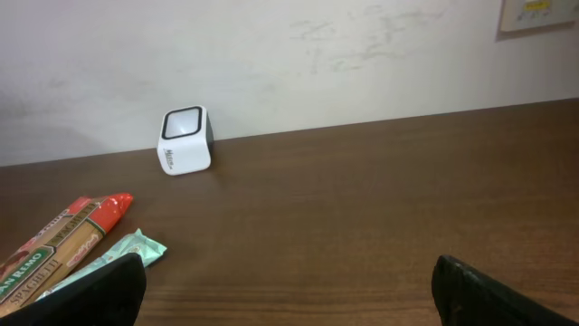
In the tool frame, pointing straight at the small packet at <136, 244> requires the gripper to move down.
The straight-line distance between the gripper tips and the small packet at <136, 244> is 29.6 cm.
